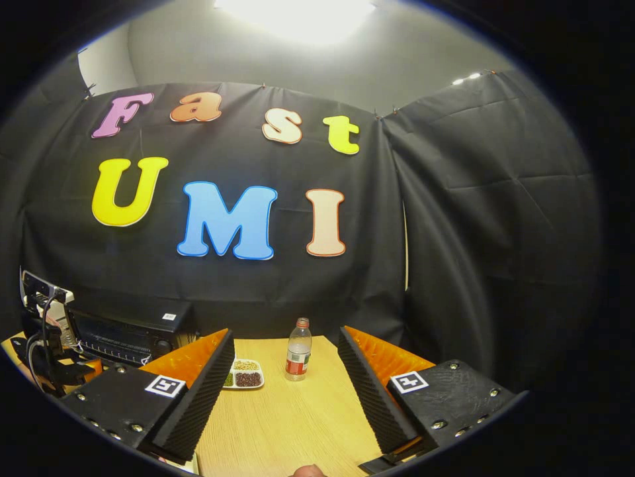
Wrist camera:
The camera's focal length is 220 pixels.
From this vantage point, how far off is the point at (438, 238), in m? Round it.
The depth is 0.78m.

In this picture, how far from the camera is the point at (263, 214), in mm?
It's 690mm away.

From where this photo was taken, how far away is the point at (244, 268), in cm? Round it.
About 65cm.

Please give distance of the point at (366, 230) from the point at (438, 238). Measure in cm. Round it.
That's roughly 32cm.

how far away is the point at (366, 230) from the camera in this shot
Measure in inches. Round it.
Somewhere near 34in.

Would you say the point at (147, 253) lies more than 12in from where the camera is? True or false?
true

